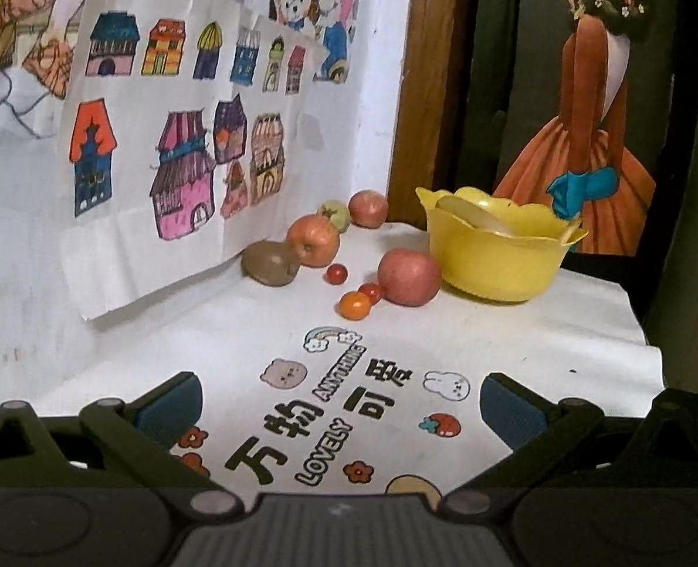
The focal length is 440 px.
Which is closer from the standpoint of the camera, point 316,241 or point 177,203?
point 177,203

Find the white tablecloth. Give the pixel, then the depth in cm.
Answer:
[543, 349], 42.2 cm

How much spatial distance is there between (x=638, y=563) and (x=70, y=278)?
1.070ft

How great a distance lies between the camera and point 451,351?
0.40 metres

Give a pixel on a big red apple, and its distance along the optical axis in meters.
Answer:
(408,277), 0.459 meters

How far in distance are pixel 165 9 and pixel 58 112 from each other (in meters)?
0.12

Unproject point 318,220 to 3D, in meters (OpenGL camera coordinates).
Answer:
(-0.037, 0.078, -0.534)

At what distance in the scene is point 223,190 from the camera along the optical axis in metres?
0.41

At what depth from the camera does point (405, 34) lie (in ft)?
2.19

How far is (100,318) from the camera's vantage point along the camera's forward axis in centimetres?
30.4

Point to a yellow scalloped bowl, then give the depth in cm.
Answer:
(497, 258), 45.7 cm

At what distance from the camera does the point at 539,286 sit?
49.6 cm

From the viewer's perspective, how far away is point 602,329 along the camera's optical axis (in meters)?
0.48

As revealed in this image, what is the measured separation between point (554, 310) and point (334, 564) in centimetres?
53.7

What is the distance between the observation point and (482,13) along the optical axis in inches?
31.22

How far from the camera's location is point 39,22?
0.588ft

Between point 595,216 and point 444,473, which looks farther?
point 595,216

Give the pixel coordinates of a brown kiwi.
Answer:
(271, 263)

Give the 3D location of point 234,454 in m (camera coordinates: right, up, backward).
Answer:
(-0.071, -0.108, -0.252)

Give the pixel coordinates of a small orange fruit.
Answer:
[354,304]

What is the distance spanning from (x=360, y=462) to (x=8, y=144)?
0.979 feet

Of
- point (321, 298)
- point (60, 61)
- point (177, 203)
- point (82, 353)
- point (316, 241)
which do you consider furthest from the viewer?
point (316, 241)
